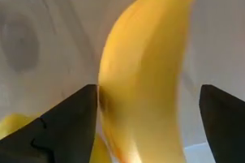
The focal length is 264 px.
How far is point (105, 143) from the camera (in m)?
0.120
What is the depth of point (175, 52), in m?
0.107
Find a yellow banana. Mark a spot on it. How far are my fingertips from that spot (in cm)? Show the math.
Where the fingertips would meet: at (154, 98), depth ≈ 11.0 cm
Yellow banana: at (144, 83), depth ≈ 10.2 cm
Ahead = object depth - fingertip depth = 10.2 - 11.0 = -0.8 cm
Right of the fingertips ≈ -0.5 cm
Down from the fingertips ≈ -0.7 cm
Distance = √(ahead² + right² + down²) = √((-0.8)² + (-0.5)² + (-0.7)²) = 1.2 cm
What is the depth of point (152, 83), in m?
0.103
